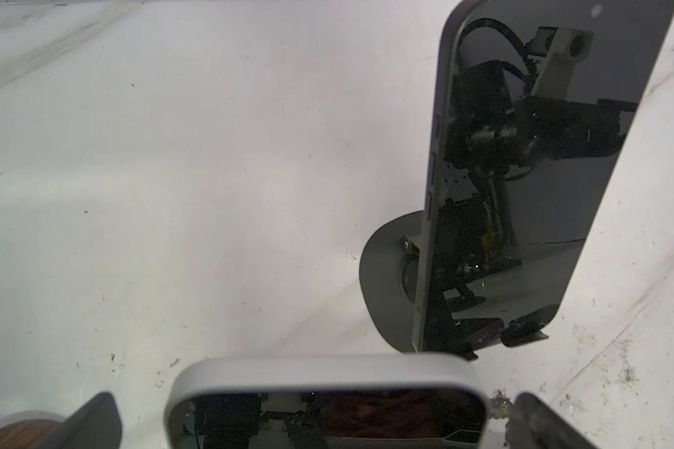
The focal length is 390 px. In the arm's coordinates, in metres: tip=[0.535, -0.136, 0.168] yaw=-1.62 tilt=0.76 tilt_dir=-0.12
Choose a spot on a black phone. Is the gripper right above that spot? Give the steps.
Black phone: pixel (548, 53)
Going straight down, the gripper lands at: (314, 420)
Offset right in the picture ≈ 0.066 m
Offset up in the picture ≈ 0.088 m
Picture right, in the arm's axes = (cos(yaw), sin(yaw)) = (cos(-1.62), sin(-1.62)) = (-0.049, -0.999)
Picture up, in the arm's axes = (-sin(yaw), cos(yaw)) = (0.999, -0.049)
Move = offset right · picture right + offset up · picture up = 0.066 · (-0.049, -0.999) + 0.088 · (0.999, -0.049) = (0.085, -0.070) m
Target = tip + move = (0.535, -0.136) + (0.085, -0.070) = (0.620, -0.206) m
Distance to move = √(0.085² + (-0.070)²) = 0.110 m
Lined up (within 0.02 m)? 0.110 ≥ 0.02, so no
